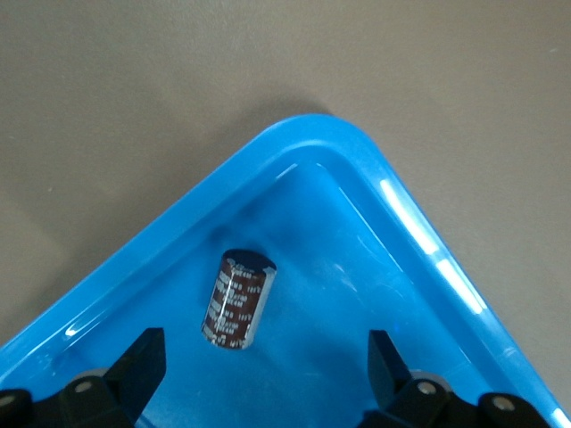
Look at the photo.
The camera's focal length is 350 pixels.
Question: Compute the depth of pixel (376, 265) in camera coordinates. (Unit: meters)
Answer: 0.197 m or so.

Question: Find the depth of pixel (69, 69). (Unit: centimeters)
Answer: Looks like 17.5 cm.

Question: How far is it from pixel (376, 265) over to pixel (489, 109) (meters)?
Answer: Straight line: 0.101 m.

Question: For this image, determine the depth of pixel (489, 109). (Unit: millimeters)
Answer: It's 177 mm away.

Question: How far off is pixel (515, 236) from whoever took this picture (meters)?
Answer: Close to 0.194 m.

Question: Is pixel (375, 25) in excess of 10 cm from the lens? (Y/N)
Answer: Y

